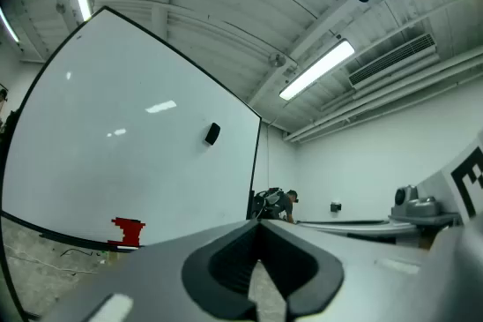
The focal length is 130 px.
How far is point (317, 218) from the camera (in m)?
2.10
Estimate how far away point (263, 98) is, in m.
2.17
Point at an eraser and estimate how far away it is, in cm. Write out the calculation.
Position in the image: (211, 134)
Endpoints: (208, 145), (216, 123)
Size in the image = sqrt((216 - 208)^2 + (145 - 123)^2) = 23 px
Physical size: about 11.3 cm
Distance = focal length * physical size / size in the image = 130 * 11.3 / 23 = 63.9 cm
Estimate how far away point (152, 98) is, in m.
0.40
